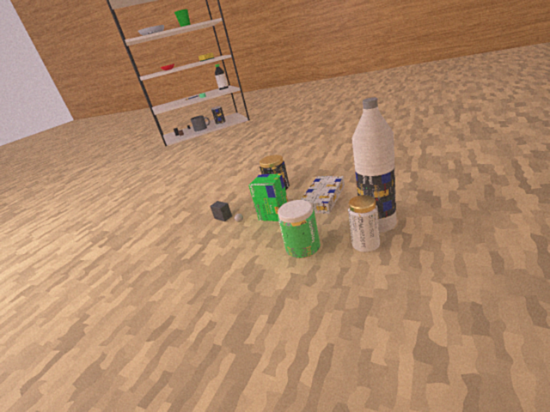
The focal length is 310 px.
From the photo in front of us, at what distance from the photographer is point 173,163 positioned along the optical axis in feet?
5.368

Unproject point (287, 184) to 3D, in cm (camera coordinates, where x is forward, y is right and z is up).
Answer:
(106.2, 4.3, 7.5)

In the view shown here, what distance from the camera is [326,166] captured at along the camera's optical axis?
116.8cm

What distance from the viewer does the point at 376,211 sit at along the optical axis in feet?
2.178

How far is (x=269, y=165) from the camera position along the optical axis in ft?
3.309

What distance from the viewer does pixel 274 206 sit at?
0.880 meters

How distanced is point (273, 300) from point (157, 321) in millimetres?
254

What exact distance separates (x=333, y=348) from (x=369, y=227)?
26.7cm

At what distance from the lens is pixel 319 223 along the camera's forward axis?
0.851 metres

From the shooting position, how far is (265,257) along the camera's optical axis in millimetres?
774

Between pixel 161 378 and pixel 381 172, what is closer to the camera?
pixel 161 378

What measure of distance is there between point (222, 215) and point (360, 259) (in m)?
0.454

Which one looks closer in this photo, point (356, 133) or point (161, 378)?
point (161, 378)

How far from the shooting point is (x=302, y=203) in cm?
72.5

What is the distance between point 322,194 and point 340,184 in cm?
8.9

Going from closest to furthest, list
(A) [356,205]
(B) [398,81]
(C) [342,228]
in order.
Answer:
(A) [356,205] → (C) [342,228] → (B) [398,81]

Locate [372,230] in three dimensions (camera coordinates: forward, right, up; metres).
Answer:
(0.674, 0.212, -0.053)

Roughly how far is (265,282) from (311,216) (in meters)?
0.180

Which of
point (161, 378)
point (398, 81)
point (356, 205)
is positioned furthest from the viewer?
point (398, 81)

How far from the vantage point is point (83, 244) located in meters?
1.051

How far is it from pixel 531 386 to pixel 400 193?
557 millimetres

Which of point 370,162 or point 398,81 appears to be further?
point 398,81

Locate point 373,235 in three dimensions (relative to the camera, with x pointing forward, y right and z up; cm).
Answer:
(68.1, 21.6, -6.5)
